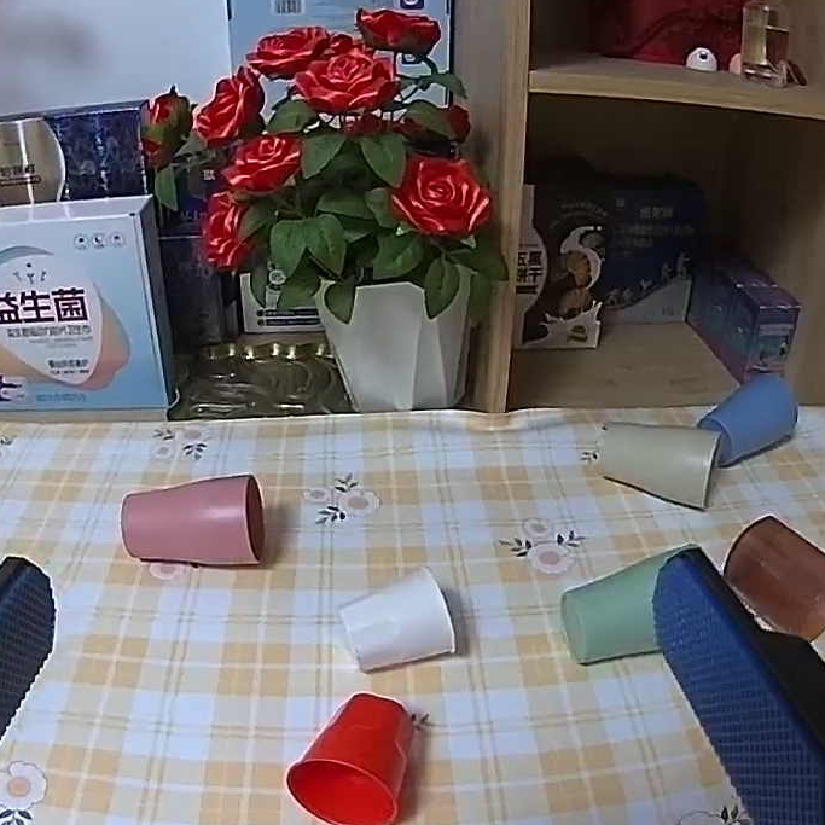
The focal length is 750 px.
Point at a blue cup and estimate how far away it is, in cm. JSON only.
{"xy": [760, 411], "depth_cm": 66.4}
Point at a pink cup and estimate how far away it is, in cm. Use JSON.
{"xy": [209, 521], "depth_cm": 54.6}
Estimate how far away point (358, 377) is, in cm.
76.6
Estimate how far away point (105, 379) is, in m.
0.824
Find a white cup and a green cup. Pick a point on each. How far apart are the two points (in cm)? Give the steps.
White cup: pixel (404, 625), depth ≈ 46.1 cm
Green cup: pixel (611, 613), depth ≈ 45.5 cm
Difference in the image plane ≈ 14.1 cm
Depth difference = 46.1 - 45.5 = 0.6 cm
Total distance = √(difference in the image plane² + depth difference²) = √(14.1² + 0.6²) = 14.1 cm
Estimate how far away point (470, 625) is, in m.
0.517
